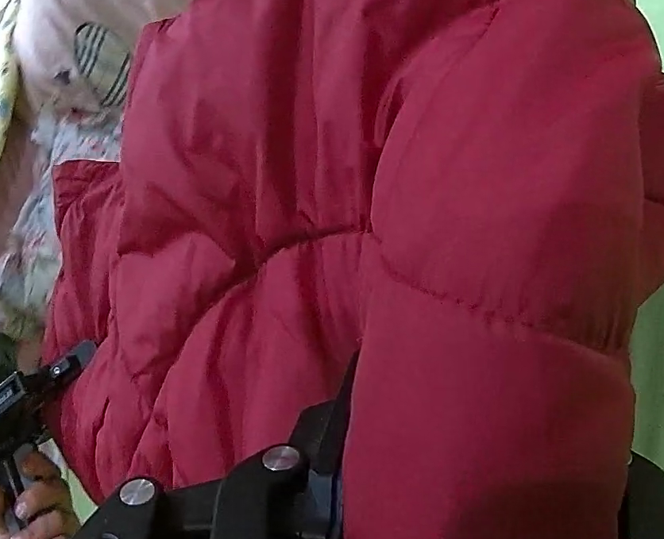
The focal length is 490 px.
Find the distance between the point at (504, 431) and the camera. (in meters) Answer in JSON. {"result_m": 0.061}
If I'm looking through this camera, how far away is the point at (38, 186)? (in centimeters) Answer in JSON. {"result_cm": 73.3}
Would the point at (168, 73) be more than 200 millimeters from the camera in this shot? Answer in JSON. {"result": false}
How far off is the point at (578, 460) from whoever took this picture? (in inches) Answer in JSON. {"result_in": 2.3}
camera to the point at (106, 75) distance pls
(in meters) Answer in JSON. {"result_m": 0.645}
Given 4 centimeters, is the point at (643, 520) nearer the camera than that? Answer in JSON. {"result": false}
